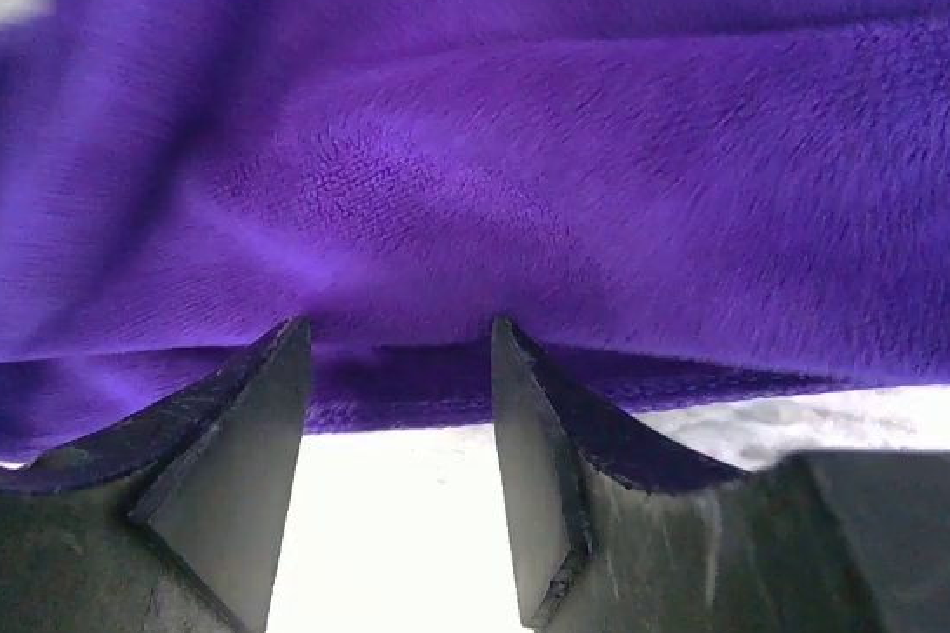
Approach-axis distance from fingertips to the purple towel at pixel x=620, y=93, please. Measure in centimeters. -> About 1.1 cm along the axis.
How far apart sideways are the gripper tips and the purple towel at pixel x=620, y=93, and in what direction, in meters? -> Close to 0.038 m right.
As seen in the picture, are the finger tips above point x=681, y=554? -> Yes.
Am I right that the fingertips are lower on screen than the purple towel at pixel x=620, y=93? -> Yes.
